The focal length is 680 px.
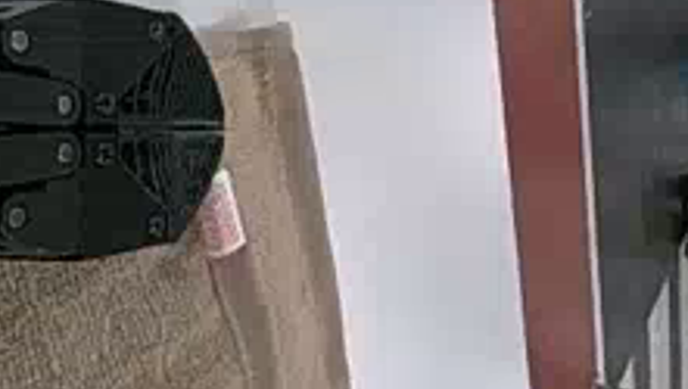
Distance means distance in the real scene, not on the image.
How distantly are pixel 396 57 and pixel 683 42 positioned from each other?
16.032 ft

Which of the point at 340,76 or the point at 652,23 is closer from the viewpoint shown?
the point at 340,76

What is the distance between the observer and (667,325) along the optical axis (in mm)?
4589

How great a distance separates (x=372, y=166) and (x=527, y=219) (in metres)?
2.35

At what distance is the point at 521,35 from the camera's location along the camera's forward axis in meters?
2.34

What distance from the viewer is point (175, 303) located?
22.5 cm

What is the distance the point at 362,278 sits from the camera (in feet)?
1.01

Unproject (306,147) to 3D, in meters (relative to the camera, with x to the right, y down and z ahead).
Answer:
(-0.013, -0.018, 0.254)

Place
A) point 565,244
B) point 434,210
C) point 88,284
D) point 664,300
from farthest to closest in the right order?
point 664,300
point 565,244
point 434,210
point 88,284

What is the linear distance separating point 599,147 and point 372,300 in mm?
3108

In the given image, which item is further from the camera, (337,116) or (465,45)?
(465,45)

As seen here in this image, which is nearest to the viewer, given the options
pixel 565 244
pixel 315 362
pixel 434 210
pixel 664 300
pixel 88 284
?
pixel 88 284

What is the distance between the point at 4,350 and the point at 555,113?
2679 mm

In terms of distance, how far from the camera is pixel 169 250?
0.729ft

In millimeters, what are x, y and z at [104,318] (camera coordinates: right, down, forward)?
(-66, 34, 207)

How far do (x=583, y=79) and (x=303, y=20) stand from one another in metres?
2.88

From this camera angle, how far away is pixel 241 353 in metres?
0.25

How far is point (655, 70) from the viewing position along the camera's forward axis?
3.93 meters

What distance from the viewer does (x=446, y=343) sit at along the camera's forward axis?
0.38 metres

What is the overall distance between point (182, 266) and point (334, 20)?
0.11 m

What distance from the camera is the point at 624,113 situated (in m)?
3.43

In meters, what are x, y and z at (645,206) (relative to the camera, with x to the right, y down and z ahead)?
(1.859, 0.085, 3.959)

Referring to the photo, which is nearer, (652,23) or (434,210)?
(434,210)
